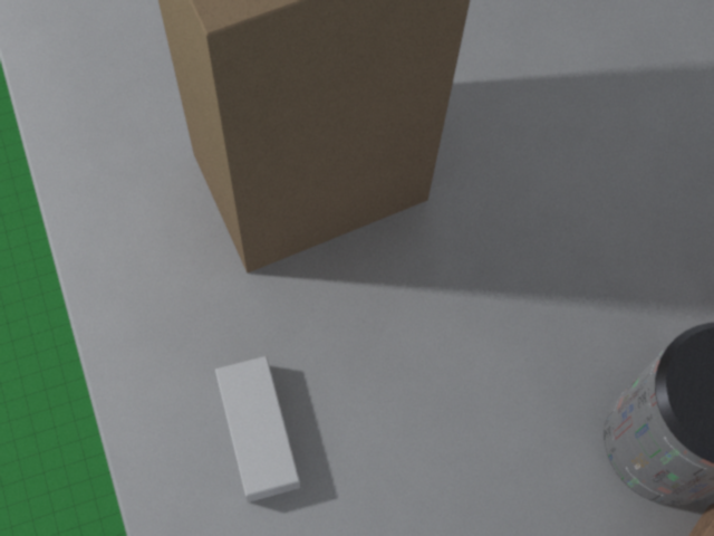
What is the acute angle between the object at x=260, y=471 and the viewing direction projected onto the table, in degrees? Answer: 20
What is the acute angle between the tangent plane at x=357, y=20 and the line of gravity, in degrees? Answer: 0
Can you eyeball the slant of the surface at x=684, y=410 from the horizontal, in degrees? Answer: 0
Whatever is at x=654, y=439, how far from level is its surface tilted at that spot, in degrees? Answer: 90
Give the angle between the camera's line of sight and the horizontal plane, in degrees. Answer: 68
